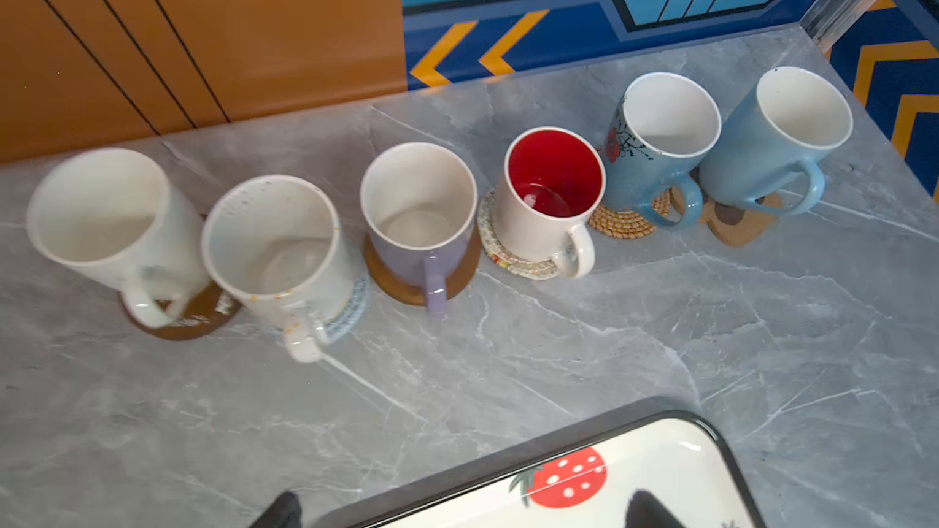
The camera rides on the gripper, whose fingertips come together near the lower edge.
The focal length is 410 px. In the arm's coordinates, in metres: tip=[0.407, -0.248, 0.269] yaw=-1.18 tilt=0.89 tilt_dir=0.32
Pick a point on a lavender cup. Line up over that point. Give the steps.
Lavender cup: at (416, 183)
Going straight down, the gripper lands at: (434, 492)
Error right in the picture ≈ -0.023 m
Error up in the picture ≈ 0.232 m
Picture right, in the arm's axes = (cos(yaw), sin(yaw)) = (cos(-1.18), sin(-1.18)) = (0.381, -0.925)
Picture up, in the arm's axes = (-sin(yaw), cos(yaw)) = (0.925, 0.381)
Move = error right × picture right + error up × picture up = -0.023 × (0.381, -0.925) + 0.232 × (0.925, 0.381) = (0.206, 0.110) m
New position = tip + move = (0.407, -0.248) + (0.206, 0.110) = (0.613, -0.138) m
Length of the move = √(0.206² + 0.110²) = 0.234 m
Lined up to begin with (within 0.02 m)? 0.234 ≥ 0.02, so no
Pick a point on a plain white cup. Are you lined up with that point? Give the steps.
Plain white cup: at (113, 221)
Going straight down, the gripper lands at: (434, 492)
Error right in the picture ≈ -0.246 m
Error up in the picture ≈ 0.176 m
Picture right, in the arm's axes = (cos(yaw), sin(yaw)) = (cos(-1.18), sin(-1.18)) = (0.381, -0.925)
Picture up, in the arm's axes = (-sin(yaw), cos(yaw)) = (0.925, 0.381)
Move = error right × picture right + error up × picture up = -0.246 × (0.381, -0.925) + 0.176 × (0.925, 0.381) = (0.069, 0.295) m
New position = tip + move = (0.407, -0.248) + (0.069, 0.295) = (0.476, 0.047) m
Length of the move = √(0.069² + 0.295²) = 0.303 m
Lined up (within 0.02 m)? 0.303 ≥ 0.02, so no
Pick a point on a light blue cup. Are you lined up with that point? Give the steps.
Light blue cup: at (772, 131)
Going straight down, the gripper lands at: (434, 492)
Error right in the picture ≈ 0.269 m
Error up in the picture ≈ 0.251 m
Picture right, in the arm's axes = (cos(yaw), sin(yaw)) = (cos(-1.18), sin(-1.18)) = (0.381, -0.925)
Picture up, in the arm's axes = (-sin(yaw), cos(yaw)) = (0.925, 0.381)
Move = error right × picture right + error up × picture up = 0.269 × (0.381, -0.925) + 0.251 × (0.925, 0.381) = (0.335, -0.153) m
New position = tip + move = (0.407, -0.248) + (0.335, -0.153) = (0.742, -0.401) m
Length of the move = √(0.335² + (-0.153)²) = 0.368 m
Lined up (within 0.02 m)? 0.368 ≥ 0.02, so no
